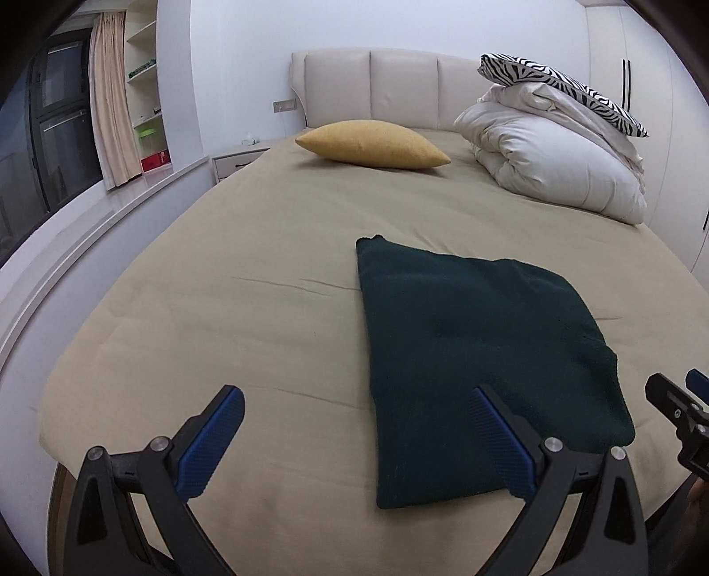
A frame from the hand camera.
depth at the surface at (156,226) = 124.6 cm
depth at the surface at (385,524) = 13.1 cm
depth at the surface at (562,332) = 21.6 cm
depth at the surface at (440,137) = 133.9 cm
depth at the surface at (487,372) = 20.4 cm
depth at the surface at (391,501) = 13.5 cm
